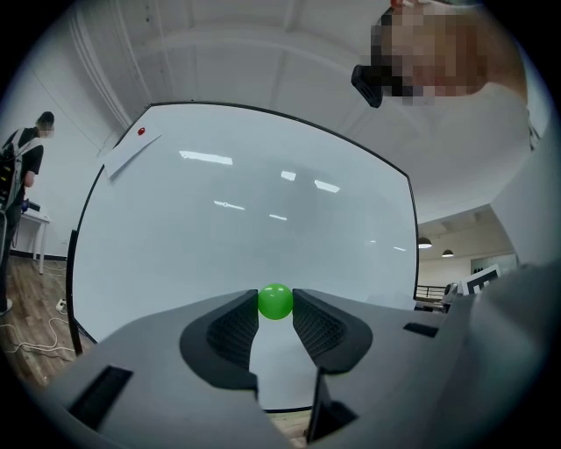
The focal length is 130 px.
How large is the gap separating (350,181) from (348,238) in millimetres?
167

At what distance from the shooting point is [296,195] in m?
0.304

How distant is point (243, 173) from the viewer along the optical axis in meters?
0.289

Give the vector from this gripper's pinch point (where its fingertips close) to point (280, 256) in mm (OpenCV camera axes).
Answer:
(-9, 12, 157)

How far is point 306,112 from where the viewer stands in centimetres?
84.9

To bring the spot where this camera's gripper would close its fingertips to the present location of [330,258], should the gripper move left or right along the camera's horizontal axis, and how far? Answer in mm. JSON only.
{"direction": "right", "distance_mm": 106}

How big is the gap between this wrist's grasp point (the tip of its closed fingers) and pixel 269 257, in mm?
156

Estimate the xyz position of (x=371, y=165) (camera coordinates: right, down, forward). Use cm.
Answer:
(32.2, -21.1, 39.3)

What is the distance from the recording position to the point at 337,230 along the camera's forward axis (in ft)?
1.008

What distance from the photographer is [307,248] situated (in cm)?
28.2

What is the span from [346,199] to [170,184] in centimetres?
44.4

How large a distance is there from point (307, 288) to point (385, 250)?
268mm

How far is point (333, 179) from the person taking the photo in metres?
0.338

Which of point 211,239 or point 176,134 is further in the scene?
point 176,134

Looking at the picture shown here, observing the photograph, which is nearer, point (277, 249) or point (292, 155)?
point (277, 249)

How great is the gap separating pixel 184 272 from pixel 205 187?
18.5 centimetres

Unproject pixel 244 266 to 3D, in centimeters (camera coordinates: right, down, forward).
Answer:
(-7.1, 8.2, 24.8)

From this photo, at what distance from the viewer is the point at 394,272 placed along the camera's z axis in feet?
1.054

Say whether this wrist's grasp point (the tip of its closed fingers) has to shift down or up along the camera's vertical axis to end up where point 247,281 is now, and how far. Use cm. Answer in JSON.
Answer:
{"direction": "down", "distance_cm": 5.8}

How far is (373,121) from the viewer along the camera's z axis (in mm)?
784

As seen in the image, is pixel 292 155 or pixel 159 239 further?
pixel 292 155

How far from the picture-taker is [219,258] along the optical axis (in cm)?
24.2

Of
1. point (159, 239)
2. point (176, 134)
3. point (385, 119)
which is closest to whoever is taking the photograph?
point (159, 239)

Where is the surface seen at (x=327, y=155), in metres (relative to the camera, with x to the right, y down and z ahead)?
(0.139, -0.204, 0.354)

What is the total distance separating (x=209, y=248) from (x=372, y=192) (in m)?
0.475

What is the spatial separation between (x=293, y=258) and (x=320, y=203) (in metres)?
0.146

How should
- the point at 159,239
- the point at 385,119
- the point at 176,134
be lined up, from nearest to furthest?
the point at 159,239
the point at 176,134
the point at 385,119
